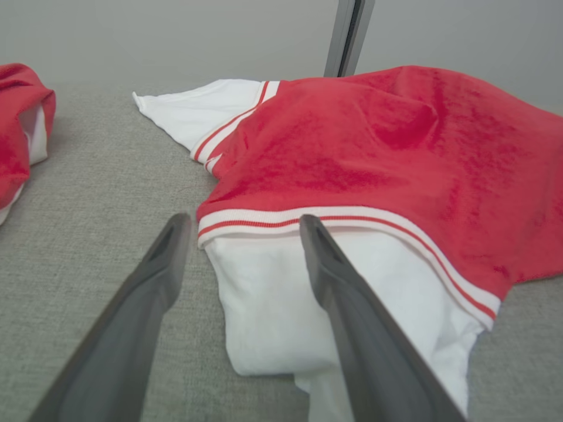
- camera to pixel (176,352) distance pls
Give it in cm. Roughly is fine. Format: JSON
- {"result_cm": 12}
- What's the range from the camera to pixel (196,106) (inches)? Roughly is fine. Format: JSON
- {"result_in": 11}
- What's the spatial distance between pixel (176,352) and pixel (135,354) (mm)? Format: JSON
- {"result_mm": 68}
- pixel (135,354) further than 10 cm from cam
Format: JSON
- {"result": false}
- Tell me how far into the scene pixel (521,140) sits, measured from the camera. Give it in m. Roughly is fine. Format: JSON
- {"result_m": 0.18}
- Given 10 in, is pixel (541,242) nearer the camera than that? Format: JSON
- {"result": true}
